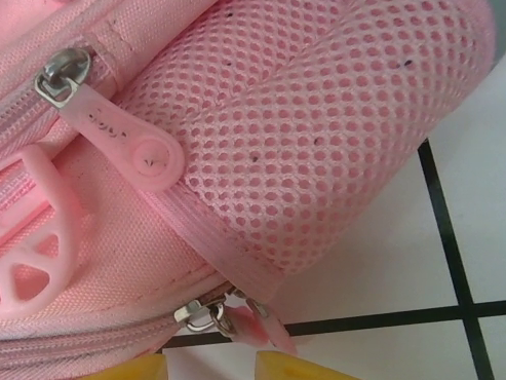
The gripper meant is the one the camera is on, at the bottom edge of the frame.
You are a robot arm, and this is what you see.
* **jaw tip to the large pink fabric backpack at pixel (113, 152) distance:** 57 mm
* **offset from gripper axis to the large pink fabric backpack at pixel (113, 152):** left by 24 mm / up by 44 mm
